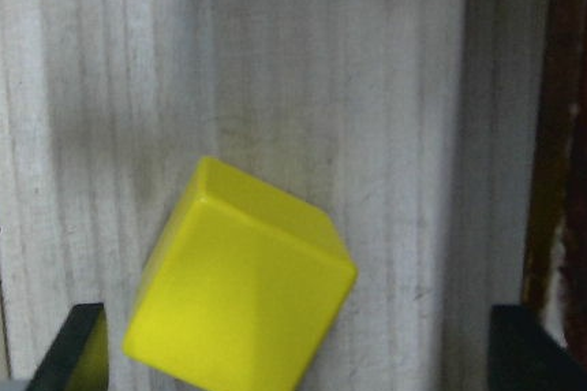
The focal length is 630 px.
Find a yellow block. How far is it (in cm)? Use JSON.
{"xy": [249, 278], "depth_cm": 16.8}
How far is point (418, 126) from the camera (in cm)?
21.2
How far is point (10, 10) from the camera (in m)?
0.201
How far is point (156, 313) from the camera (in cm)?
16.9
